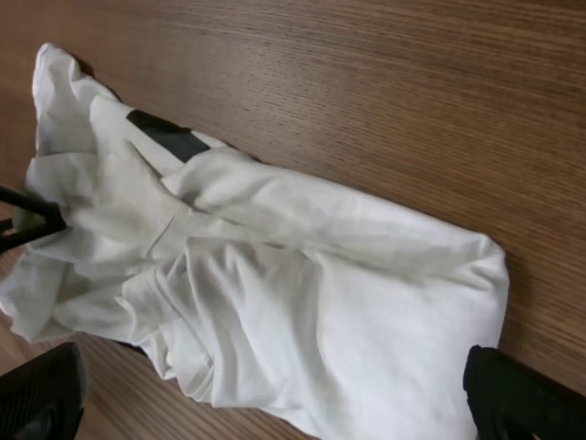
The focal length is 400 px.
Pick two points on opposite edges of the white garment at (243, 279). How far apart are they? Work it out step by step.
Physical size ≈ 16.3 cm
Edges: (201, 400), (283, 168)
Size in the image = √((283 - 201)² + (400 - 168)²) = 246 px
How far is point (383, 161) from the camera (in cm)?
23.4
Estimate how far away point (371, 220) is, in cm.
23.8
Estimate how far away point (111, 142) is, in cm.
33.5
